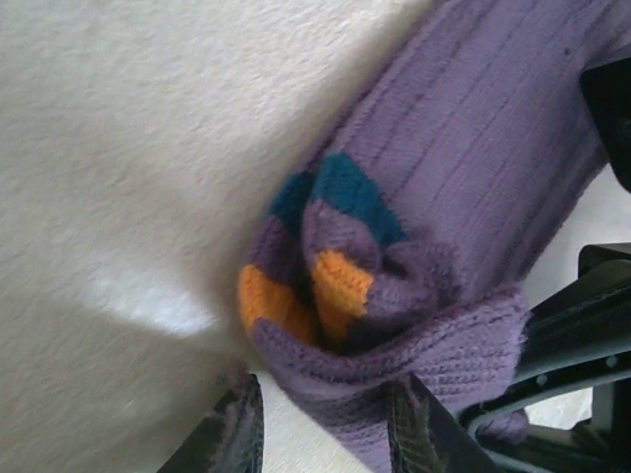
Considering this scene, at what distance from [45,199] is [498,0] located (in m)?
0.105

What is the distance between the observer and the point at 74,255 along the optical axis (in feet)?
0.225

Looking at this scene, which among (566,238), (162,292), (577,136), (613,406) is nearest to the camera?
(162,292)

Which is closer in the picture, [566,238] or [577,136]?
[577,136]

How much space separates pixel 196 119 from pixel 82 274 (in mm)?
29

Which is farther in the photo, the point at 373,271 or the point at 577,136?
the point at 577,136

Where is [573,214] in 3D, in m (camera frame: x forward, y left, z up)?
(0.182, -0.098, 0.008)

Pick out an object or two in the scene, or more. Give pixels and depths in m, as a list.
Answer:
- dark purple ribbed sock [482,158]: 0.120 m

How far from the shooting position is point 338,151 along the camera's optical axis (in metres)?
0.091

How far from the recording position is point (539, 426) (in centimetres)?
12.4

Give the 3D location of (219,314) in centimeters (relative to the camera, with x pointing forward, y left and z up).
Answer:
(8.8, 1.7, -1.4)

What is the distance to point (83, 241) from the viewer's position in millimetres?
69

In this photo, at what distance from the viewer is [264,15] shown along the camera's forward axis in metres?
0.078

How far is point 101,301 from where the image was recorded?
7.3 centimetres

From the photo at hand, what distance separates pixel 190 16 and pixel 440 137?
0.061 metres

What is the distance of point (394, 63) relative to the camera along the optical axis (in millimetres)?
97

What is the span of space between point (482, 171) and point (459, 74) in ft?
0.084

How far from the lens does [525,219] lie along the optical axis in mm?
138
